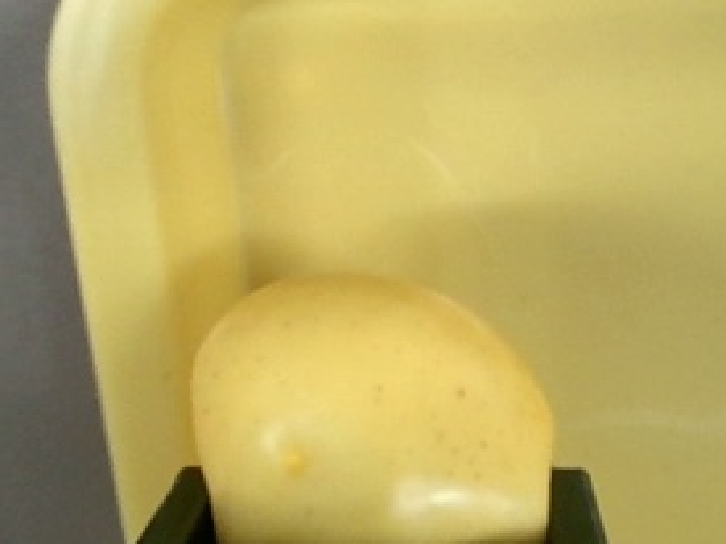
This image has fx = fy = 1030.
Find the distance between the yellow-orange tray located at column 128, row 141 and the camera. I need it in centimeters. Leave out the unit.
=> 18
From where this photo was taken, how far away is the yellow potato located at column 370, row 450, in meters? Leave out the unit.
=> 0.13
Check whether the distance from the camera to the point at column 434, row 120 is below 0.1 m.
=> nope
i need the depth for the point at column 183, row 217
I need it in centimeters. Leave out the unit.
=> 19
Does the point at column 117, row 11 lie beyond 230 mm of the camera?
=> nope
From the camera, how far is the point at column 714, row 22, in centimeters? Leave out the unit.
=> 19
